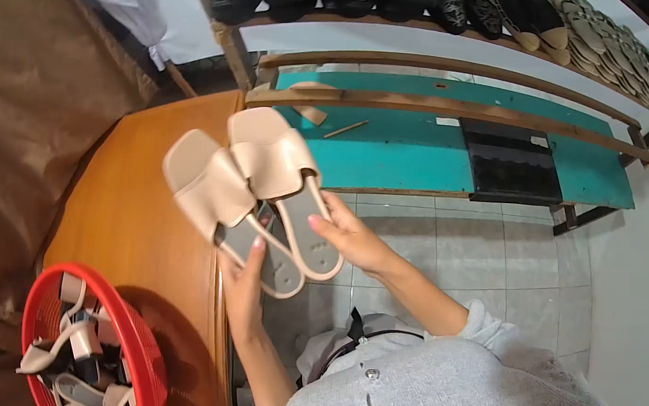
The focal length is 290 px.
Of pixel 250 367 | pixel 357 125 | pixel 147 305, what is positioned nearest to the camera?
pixel 250 367

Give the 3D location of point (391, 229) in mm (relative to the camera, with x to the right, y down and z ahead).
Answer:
(314, 121, 1329)

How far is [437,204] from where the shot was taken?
1.347 metres

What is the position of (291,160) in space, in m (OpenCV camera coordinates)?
(-0.041, -0.052, 0.349)

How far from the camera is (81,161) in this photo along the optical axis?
71.0 centimetres

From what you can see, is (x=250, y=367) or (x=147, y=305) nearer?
(x=250, y=367)

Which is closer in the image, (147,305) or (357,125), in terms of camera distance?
(147,305)

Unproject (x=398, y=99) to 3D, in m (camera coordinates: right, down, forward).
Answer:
(0.170, -0.240, 0.618)

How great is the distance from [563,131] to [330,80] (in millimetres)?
727

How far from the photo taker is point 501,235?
1264 mm

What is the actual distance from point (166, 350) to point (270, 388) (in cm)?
36.9

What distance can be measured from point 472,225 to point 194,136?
1.327 meters

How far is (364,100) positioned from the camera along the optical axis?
618 millimetres

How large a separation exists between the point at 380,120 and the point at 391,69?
1172 millimetres

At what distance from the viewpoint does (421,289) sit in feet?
1.023

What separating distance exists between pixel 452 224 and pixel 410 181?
2.172 feet

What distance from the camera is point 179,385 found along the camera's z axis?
0.492 meters

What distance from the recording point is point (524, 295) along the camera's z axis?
1152 mm

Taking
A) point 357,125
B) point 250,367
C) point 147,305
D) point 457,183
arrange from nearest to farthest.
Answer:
point 250,367 → point 147,305 → point 457,183 → point 357,125

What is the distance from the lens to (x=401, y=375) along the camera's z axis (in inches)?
8.45

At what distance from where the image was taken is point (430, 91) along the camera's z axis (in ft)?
2.832

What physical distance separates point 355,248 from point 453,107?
49.4cm
